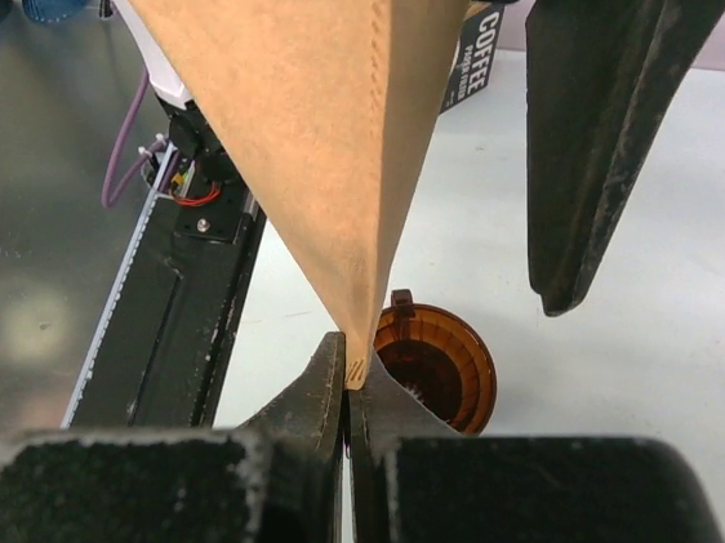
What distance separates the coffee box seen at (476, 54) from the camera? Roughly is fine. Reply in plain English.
The camera depth at the coffee box seen at (476, 54) is 23 inches.
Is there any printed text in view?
Yes, there is printed text on a dark box near the top.
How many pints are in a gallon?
There are eight pints in a gallon.
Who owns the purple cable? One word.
Unknown
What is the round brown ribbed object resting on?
On the white surface
